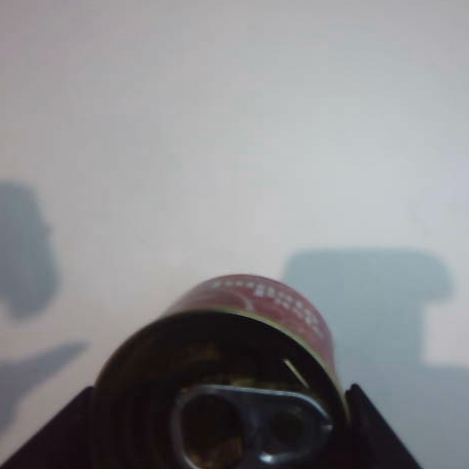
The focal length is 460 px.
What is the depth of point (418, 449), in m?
0.22
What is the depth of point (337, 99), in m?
0.28
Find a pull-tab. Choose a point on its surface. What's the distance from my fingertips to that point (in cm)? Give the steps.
Where the fingertips would meet: pixel (226, 404), depth ≈ 9.6 cm
Pull-tab: pixel (235, 428), depth ≈ 9.5 cm
Forward = object depth − fingertip depth = 9.5 − 9.6 = -0.1 cm
Right of the fingertips ≈ 0.2 cm
Down from the fingertips ≈ 0.5 cm
Straight-line distance = √(forward² + right² + down²) = √((-0.1)² + 0.2² + 0.5²) = 0.5 cm
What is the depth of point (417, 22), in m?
0.29
